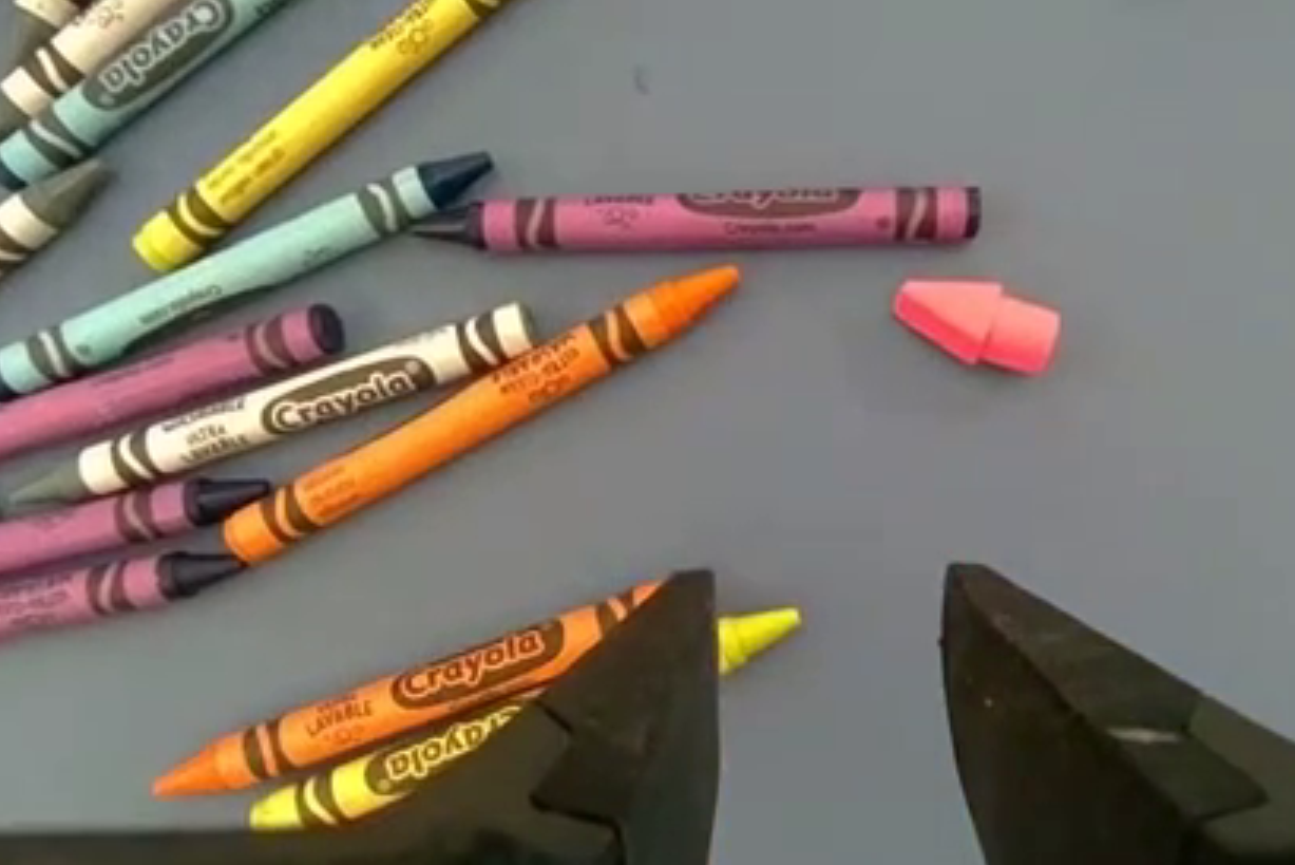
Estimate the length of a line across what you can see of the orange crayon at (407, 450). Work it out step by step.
True size ≈ 9.2 cm
Edges: (230, 547), (736, 272)
Size in the image = √((736 − 230)² + (547 − 272)²) = 576 px
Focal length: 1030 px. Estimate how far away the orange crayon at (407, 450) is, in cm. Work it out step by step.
Distance from the camera = focal length × true size ÷ size in the image = 1030 × 9.2 ÷ 576 = 16.5 cm
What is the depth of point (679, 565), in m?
0.165
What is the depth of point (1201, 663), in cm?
15.9
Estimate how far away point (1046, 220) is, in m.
0.166
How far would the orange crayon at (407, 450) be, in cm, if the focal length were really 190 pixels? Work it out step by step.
Distance from the camera = focal length × true size ÷ size in the image = 190 × 9.2 ÷ 576 = 3.0 cm
